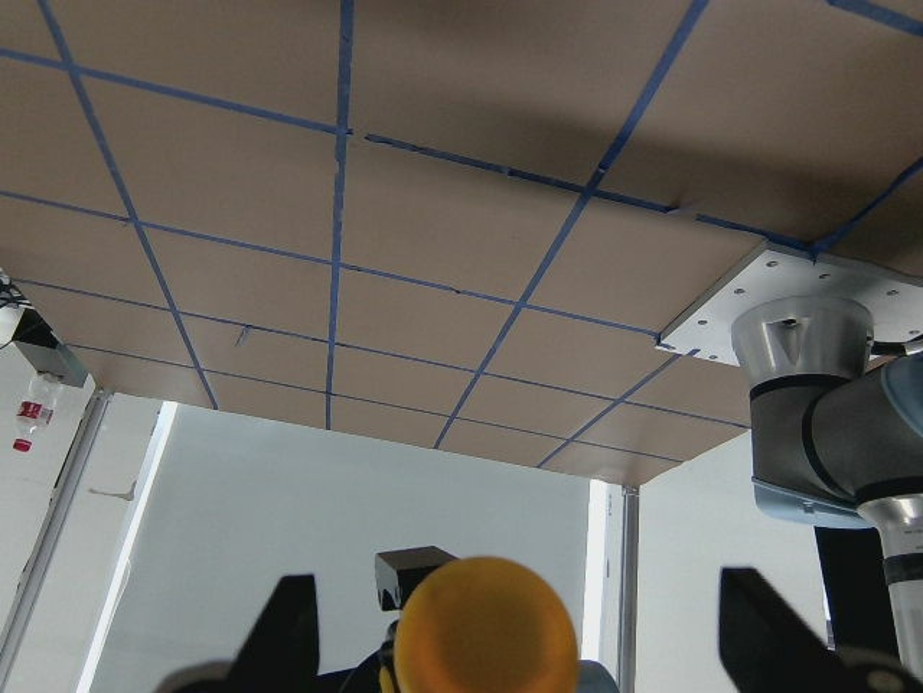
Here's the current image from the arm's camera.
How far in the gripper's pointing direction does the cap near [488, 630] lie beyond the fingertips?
1.0 centimetres.

